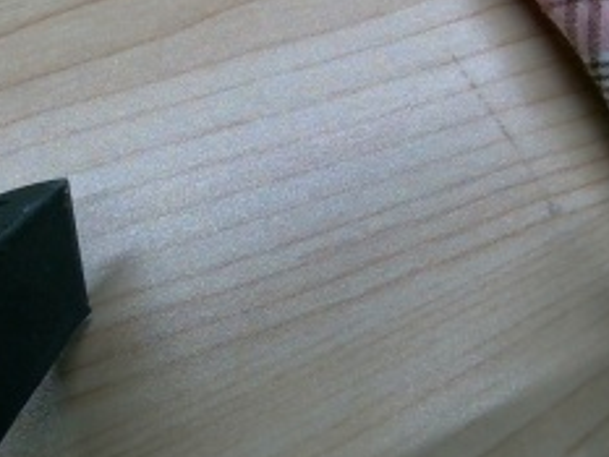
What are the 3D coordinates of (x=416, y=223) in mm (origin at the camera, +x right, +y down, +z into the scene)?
(23, -1, 115)

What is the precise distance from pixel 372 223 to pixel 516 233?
2.9 cm

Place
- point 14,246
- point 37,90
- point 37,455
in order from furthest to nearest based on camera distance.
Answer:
point 37,90
point 37,455
point 14,246

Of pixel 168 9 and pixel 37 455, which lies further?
pixel 168 9

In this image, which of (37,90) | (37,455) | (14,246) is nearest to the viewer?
(14,246)

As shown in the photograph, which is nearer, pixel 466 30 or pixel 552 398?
pixel 552 398

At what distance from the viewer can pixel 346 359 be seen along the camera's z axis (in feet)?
0.353

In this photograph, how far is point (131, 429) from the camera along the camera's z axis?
4.08 inches

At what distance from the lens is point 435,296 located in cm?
11.1

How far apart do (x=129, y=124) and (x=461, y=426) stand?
8.9 centimetres

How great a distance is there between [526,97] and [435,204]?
3.4 cm

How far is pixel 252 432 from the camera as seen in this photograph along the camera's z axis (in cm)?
10.4

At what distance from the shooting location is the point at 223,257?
4.44 inches

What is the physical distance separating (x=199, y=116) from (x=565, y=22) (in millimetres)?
83

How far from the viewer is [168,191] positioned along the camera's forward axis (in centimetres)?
11.6

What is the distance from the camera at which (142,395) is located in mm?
105

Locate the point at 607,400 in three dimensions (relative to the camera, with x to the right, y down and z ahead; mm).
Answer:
(56, 32, 105)

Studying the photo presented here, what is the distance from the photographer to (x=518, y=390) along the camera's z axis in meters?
0.106

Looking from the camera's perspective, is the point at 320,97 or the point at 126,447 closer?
the point at 126,447

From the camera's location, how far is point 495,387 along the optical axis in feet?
0.348

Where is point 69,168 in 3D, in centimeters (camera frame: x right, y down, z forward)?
(-4.9, -1.3, 11.7)

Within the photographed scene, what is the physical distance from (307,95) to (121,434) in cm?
7.7
